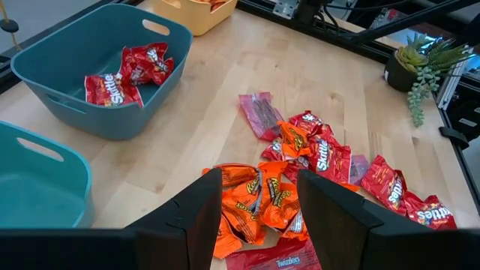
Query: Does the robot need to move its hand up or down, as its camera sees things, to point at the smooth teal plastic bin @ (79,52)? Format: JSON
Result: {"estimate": "up"}
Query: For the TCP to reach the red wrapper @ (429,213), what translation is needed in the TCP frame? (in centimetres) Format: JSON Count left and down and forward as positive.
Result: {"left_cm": -25.5, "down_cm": 16.2, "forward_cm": 18.9}
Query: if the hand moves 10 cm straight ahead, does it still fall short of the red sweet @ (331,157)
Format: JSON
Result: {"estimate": true}
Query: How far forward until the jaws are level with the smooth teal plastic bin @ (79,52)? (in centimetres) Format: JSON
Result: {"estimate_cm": 26.2}
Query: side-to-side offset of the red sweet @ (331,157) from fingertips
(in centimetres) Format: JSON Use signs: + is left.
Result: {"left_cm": -12.0}
